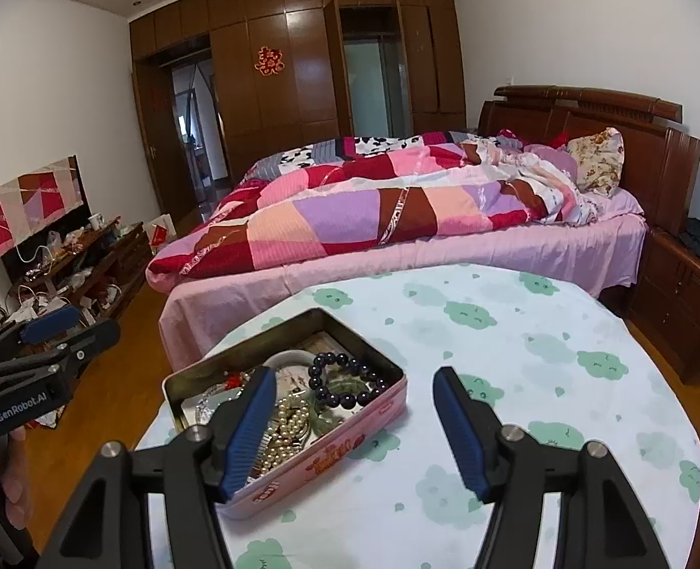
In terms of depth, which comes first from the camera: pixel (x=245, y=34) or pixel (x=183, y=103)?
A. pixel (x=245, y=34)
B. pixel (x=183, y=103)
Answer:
A.
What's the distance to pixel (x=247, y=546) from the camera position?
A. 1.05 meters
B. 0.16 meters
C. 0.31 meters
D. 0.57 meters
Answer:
B.
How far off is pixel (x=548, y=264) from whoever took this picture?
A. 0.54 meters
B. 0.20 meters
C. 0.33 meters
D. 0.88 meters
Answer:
D.
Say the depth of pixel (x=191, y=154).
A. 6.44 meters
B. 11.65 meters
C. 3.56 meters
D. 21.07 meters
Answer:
C.
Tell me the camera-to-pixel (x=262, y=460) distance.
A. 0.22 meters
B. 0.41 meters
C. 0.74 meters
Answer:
A.
